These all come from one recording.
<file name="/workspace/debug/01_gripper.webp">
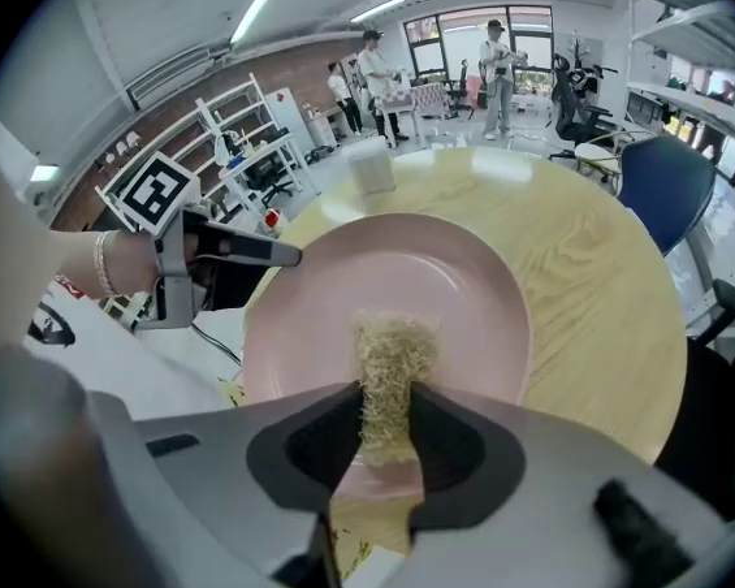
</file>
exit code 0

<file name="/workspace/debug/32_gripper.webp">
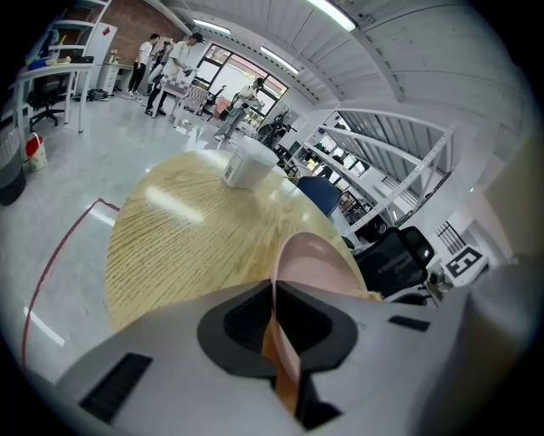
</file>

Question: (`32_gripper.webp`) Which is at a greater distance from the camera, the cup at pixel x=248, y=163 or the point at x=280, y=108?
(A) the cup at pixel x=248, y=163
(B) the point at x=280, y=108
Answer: (B) the point at x=280, y=108

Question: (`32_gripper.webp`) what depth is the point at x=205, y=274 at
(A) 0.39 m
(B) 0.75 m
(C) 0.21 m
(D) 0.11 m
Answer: (D) 0.11 m

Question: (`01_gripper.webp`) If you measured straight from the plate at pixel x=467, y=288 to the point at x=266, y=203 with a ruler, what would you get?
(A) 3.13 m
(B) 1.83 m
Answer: (A) 3.13 m

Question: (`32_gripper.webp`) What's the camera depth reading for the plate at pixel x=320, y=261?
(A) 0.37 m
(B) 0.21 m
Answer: (B) 0.21 m

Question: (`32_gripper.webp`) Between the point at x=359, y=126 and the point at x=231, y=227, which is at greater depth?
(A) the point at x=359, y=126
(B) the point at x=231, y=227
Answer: (A) the point at x=359, y=126

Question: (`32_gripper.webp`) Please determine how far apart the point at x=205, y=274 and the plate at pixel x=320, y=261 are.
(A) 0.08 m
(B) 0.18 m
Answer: (B) 0.18 m

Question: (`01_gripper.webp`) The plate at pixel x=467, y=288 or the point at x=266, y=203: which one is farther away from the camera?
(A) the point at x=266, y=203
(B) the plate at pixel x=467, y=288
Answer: (A) the point at x=266, y=203

